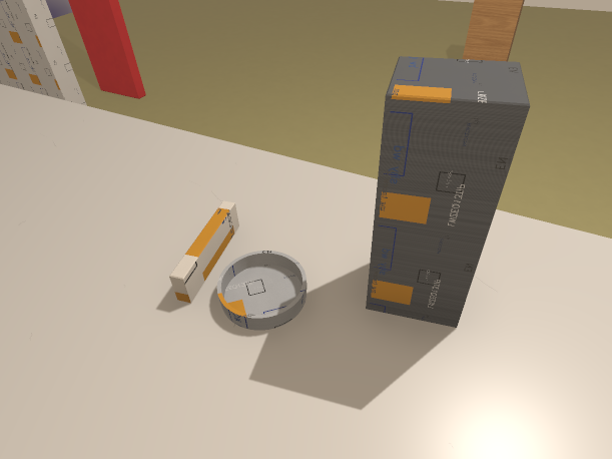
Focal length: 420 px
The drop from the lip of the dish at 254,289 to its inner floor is 0.5 inches.
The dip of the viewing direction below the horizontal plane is 41 deg.
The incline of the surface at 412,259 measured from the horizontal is 90 deg.
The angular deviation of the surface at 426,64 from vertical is 90 deg.
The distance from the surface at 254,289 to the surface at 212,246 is 2.1 inches.
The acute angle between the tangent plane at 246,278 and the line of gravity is 90 deg.
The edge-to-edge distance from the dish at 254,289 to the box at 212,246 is 0.7 inches.
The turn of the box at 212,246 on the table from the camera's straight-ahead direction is 18 deg.
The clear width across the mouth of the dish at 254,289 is 2.6 inches.
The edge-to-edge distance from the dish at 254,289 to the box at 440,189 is 1.9 inches.
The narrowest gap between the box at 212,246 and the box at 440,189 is 5.4 inches.
